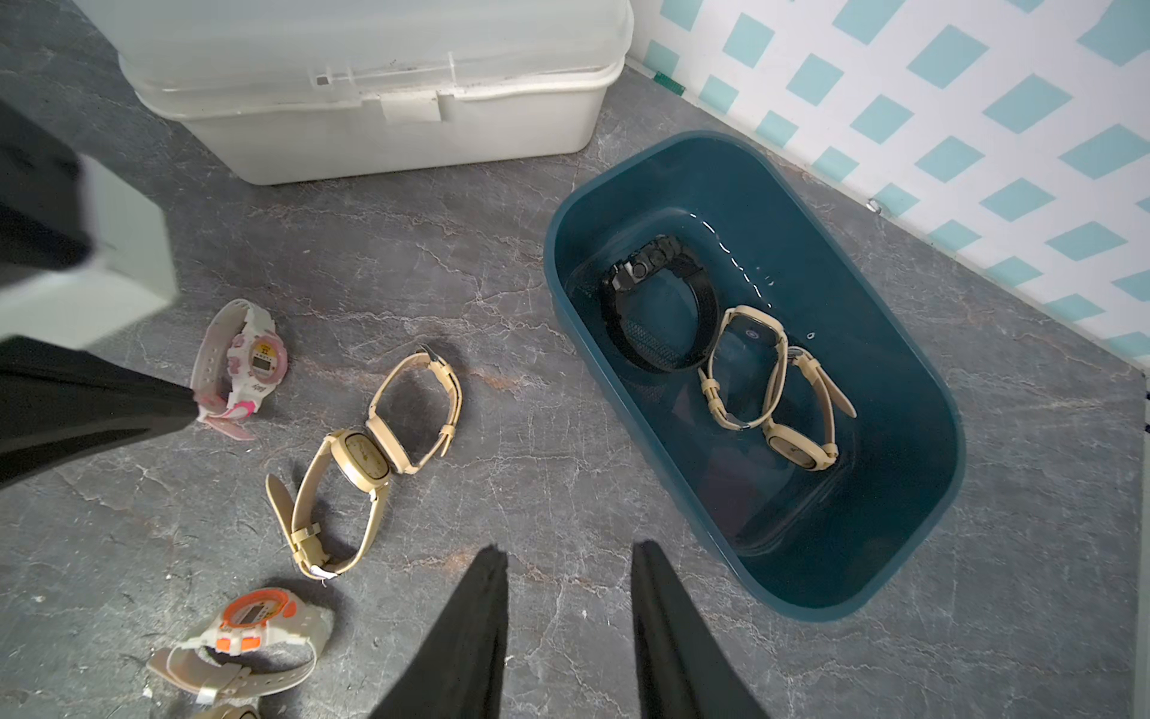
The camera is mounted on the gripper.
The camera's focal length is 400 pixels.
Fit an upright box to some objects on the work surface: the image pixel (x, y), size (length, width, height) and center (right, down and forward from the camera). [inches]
- white and orange watch: [265, 618], [2.9, 1.7, 1.3], [-6.4, 5.1, 7.7] in

